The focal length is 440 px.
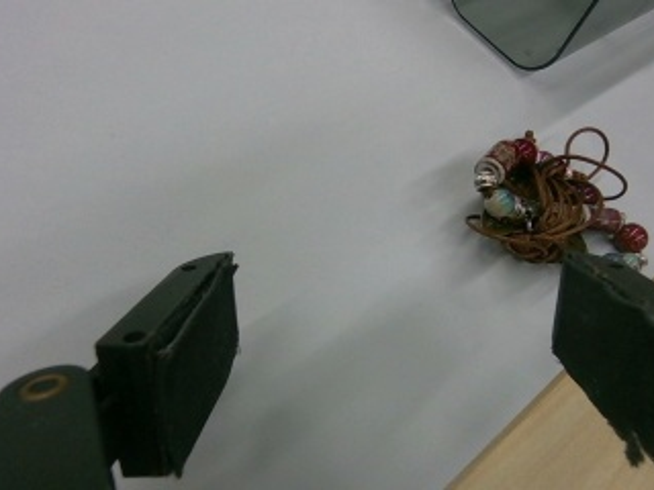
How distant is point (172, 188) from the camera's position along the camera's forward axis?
5.44 inches

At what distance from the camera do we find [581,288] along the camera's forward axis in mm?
82

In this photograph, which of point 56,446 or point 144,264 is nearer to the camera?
point 56,446

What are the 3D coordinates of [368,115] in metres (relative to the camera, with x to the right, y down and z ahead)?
(0.016, -0.047, 0.161)

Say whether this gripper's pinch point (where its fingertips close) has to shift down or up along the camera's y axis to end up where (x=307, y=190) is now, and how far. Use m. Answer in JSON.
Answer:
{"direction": "up", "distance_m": 0.024}

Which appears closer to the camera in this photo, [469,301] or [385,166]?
[469,301]

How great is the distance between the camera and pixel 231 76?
6.40 inches

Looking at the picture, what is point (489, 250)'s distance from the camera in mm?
139

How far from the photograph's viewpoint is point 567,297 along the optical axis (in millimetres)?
87

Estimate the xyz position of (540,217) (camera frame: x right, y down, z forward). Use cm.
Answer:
(6.3, -0.8, 12.5)

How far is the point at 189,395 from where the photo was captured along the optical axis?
0.227ft

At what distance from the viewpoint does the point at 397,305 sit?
0.127 m

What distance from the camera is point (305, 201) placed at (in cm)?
14.1

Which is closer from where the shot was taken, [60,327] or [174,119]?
[60,327]

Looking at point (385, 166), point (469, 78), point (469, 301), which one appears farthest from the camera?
point (469, 78)

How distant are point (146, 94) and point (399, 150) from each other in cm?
8.9

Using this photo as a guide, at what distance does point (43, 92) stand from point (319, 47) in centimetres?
9.7

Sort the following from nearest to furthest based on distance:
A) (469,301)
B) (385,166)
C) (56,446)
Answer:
(56,446) → (469,301) → (385,166)

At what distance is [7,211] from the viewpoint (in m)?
0.129

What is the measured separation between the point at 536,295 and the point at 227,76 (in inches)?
5.12

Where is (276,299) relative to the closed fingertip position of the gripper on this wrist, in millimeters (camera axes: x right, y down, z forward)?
(-33, 9, 13)

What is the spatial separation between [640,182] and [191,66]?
6.82 inches

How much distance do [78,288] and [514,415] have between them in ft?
0.395

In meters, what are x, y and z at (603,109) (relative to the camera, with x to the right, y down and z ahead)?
(0.117, -0.057, 0.177)

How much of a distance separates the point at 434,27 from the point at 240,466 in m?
0.181

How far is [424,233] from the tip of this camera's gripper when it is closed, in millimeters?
32

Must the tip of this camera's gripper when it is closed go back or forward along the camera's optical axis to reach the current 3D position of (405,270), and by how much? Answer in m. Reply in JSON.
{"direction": "forward", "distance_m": 0.021}
